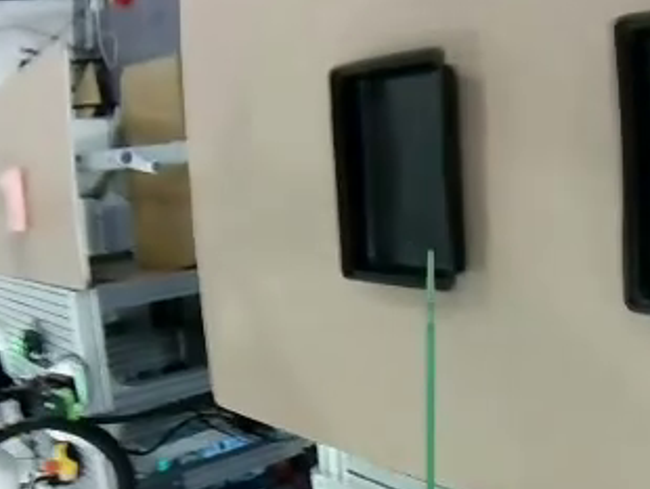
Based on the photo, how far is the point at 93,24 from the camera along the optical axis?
3393 millimetres

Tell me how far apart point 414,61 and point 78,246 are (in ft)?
4.344

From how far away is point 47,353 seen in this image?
2043mm

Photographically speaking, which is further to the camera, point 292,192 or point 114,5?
point 114,5

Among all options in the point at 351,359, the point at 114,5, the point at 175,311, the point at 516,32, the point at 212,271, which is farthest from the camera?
the point at 114,5

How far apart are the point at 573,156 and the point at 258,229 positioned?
0.407 m

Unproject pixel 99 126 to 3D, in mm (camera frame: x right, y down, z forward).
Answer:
(-737, -395, 2370)

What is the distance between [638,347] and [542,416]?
0.352 feet

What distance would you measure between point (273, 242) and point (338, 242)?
0.149m

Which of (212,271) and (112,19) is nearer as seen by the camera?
(212,271)

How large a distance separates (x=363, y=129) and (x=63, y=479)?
1694mm

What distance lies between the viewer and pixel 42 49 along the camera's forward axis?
3.319 m

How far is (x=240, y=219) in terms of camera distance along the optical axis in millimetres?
859

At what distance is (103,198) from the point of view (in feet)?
7.899

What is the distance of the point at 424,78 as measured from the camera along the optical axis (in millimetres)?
609

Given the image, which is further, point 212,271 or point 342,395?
point 212,271

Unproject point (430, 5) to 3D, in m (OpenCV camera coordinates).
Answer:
(0.083, -0.200, 0.598)

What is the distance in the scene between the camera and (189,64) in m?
0.912

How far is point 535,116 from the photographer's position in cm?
52.9

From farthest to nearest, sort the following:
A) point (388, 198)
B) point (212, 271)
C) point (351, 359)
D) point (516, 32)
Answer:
point (212, 271), point (351, 359), point (388, 198), point (516, 32)

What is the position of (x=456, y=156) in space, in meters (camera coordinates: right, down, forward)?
(0.100, -0.069, 0.574)

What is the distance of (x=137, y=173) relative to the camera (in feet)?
7.188

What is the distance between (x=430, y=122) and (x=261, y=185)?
0.261 m
